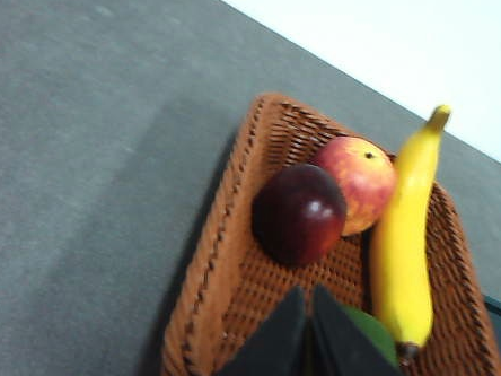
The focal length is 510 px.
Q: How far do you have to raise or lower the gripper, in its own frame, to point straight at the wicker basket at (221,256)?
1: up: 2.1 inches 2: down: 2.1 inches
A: 2
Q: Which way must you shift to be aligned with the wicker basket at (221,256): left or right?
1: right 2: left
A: 2
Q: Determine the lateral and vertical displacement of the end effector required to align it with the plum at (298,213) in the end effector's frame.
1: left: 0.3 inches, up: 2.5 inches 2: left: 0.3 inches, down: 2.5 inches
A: 2
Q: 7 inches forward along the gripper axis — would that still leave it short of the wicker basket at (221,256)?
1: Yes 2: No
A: 2
